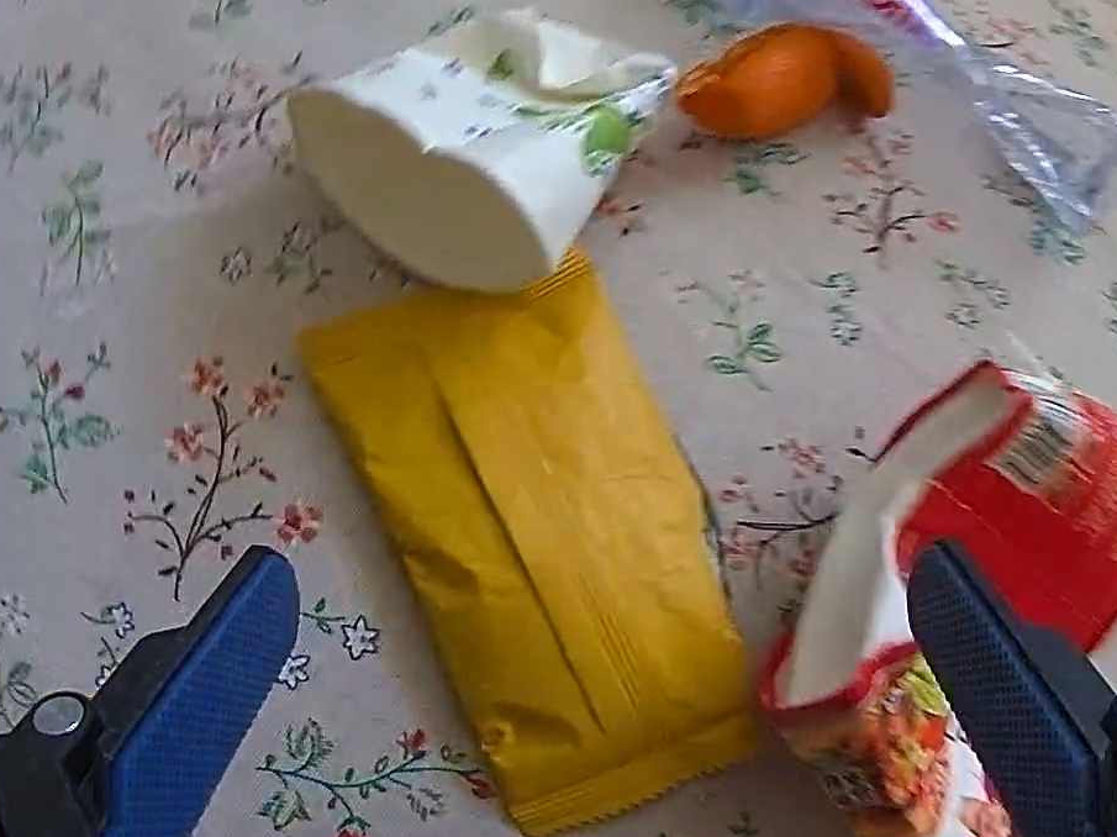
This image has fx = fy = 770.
Give your best guess for how wide the yellow snack wrapper is. 0.067 m
Now find how far the crushed paper cup at (470, 152) is from the yellow snack wrapper at (519, 459). 0.066 m
For this image, determine the depth of the yellow snack wrapper. 0.164 m
